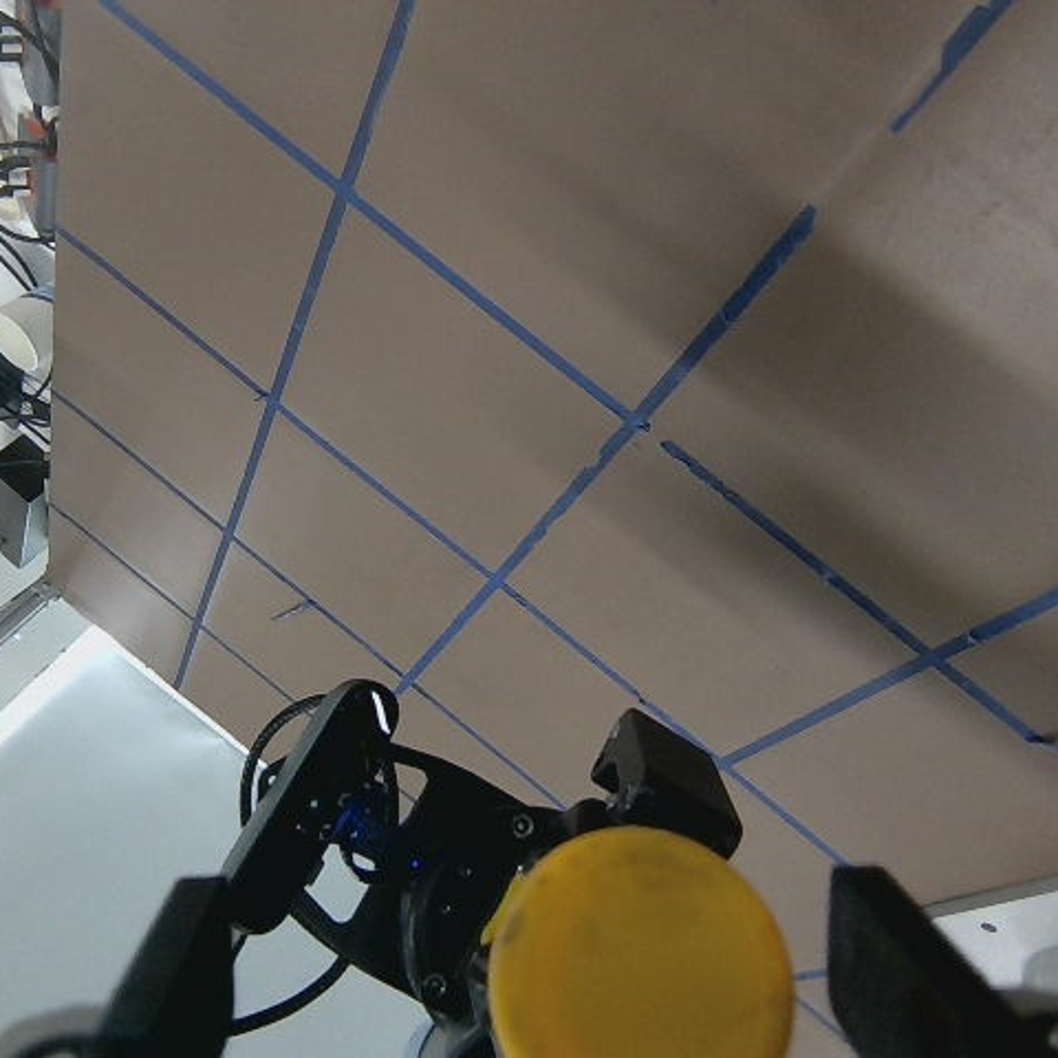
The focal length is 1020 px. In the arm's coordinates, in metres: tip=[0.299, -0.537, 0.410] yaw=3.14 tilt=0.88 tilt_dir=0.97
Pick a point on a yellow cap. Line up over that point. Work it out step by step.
Yellow cap: at (635, 948)
Where the gripper would land: (1049, 65)
Error right in the picture: about 0.019 m (measured in the arm's xy plane; from this camera angle, the point appears left of the landing spot)
Error up in the picture: about 0.018 m (measured in the arm's xy plane; from this camera angle, the point appears below the landing spot)
Picture right, in the arm's axes = (cos(yaw), sin(yaw)) = (cos(3.14), sin(3.14)) = (-1.000, 0.002)
Picture up, in the arm's axes = (-sin(yaw), cos(yaw)) = (-0.002, -1.000)
Move = error right * picture right + error up * picture up = 0.019 * (-1.000, 0.002) + 0.018 * (-0.002, -1.000) = (-0.019, -0.018) m
New position = tip + move = (0.299, -0.537) + (-0.019, -0.018) = (0.280, -0.555) m
Length of the move = sqrt((-0.019)^2 + (-0.018)^2) = 0.026 m
Lined up already (within 0.02 m)? 0.026 >= 0.02, so no
